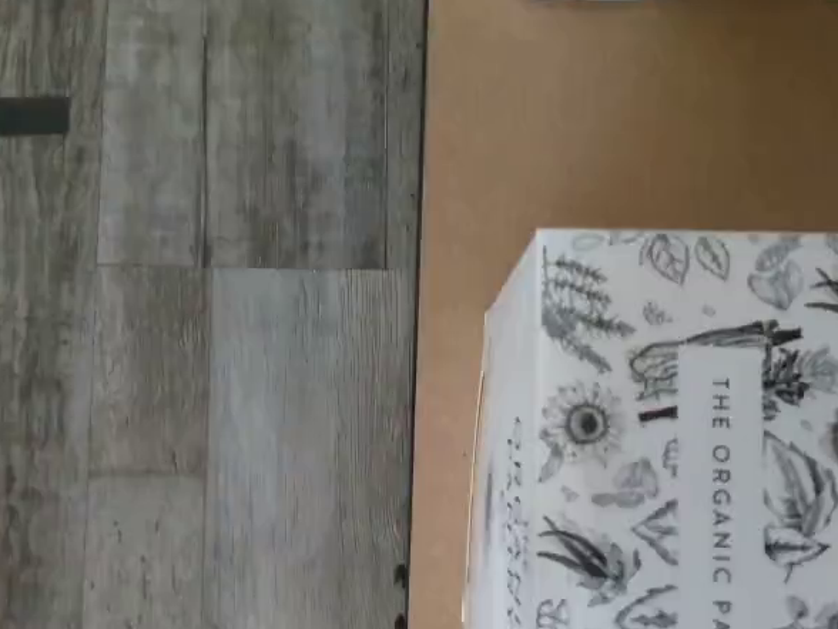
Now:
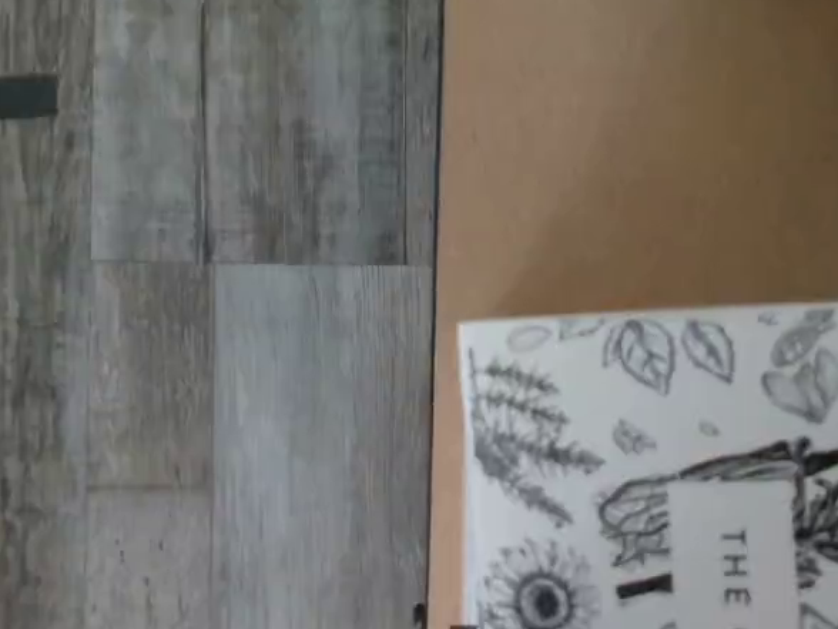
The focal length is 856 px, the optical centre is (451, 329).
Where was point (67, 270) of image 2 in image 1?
[75, 272]
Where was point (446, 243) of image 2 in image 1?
[428, 241]
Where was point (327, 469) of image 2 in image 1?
[313, 455]
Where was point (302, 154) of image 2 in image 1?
[294, 171]
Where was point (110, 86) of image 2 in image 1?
[119, 107]
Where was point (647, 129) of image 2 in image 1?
[600, 146]
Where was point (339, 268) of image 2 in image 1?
[326, 272]
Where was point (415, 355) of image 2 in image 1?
[394, 351]
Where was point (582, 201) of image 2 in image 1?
[545, 207]
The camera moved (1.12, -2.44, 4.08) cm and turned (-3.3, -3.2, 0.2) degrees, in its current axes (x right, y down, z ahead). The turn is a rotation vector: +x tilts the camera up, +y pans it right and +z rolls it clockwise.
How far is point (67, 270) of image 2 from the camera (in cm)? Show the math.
Match in image 1: (75, 272)
Lens distortion: small
Corrected for the turn = (75, 272) rotated by (3.3, 3.2, -0.2) degrees = (129, 225)
Shift in x = 129 - 67 = 62 px
Pixels from centre = 129 - 451 = -322 px
Depth = (focal length * move right - pixels from centre * move ahead) / shift = (856 * 1.12 - (-322) * 4.08) / 62 = (958.72 - (-1313.76)) / 62 = 2272.48 / 62 = 36.7 cm
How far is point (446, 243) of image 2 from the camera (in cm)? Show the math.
Match in image 1: (428, 241)
Lens distortion: small
Corrected for the turn = (428, 241) rotated by (3.3, 3.2, -0.2) degrees = (475, 191)
Shift in y = 191 - 243 = -52 px
Pixels from centre = 191 - 329 = -138 px
Depth = (focal length * move down - pixels from centre * move ahead) / shift = (856 * (-2.44) - (-138) * 4.08) / (-52) = (-2088.64 - (-563.04)) / (-52) = -1525.6 / (-52) = 29.3 cm
